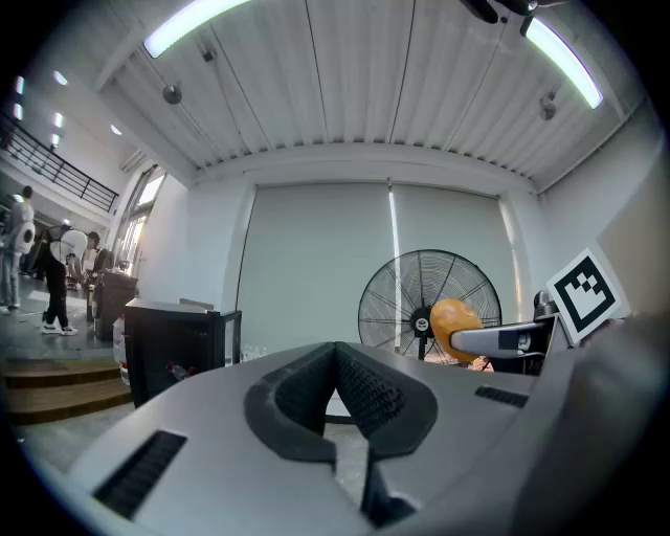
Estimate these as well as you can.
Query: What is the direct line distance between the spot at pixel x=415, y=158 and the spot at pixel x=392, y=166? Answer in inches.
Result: 13.0 in
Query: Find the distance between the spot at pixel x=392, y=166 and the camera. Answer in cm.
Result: 182.6 cm
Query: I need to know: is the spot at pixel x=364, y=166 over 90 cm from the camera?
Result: yes
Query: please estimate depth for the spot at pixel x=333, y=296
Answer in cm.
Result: 170.9 cm
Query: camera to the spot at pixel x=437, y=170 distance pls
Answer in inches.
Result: 68.8 in
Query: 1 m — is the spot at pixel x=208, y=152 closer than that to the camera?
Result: no
